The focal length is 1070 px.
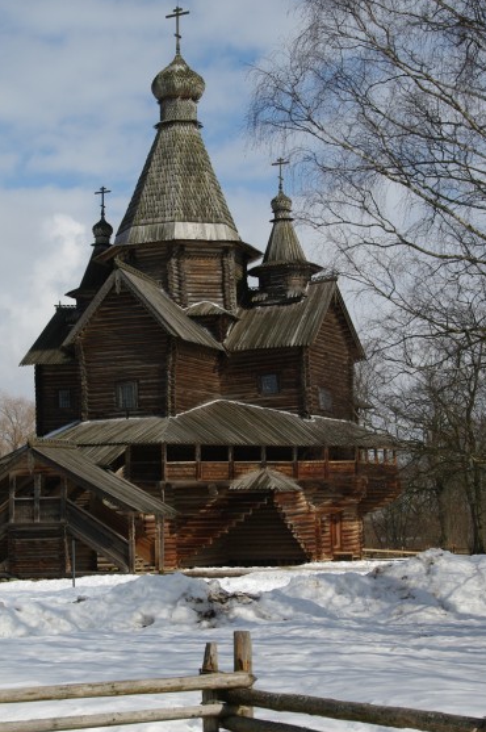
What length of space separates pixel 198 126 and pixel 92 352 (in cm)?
1019

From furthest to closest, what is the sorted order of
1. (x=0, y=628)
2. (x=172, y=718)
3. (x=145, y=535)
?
(x=145, y=535), (x=0, y=628), (x=172, y=718)

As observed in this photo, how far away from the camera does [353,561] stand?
114 ft

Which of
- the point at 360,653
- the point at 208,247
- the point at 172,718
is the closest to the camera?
the point at 172,718

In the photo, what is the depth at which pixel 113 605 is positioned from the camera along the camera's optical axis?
17724 mm

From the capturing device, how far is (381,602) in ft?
58.2

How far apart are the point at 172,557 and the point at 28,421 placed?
41.1 meters

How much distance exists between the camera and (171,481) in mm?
31559

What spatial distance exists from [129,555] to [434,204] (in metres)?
18.4

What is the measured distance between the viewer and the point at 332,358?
38.5 metres

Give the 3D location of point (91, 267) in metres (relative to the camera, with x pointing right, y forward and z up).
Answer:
(-5.79, 40.94, 3.76)

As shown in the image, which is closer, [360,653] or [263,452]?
[360,653]

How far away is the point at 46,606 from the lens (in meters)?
17.6

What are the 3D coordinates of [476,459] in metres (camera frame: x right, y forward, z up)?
(2.70, 12.52, -1.08)

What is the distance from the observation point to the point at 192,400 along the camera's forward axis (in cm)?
3476

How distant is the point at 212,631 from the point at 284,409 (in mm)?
20260

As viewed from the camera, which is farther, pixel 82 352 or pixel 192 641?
pixel 82 352

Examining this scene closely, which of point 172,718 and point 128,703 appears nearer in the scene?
point 172,718

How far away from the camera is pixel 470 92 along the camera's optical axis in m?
12.4

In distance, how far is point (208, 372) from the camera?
118 feet

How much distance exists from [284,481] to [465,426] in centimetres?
1794

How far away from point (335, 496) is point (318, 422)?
2.57 m

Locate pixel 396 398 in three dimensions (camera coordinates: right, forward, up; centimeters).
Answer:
(193, 1365, -42)
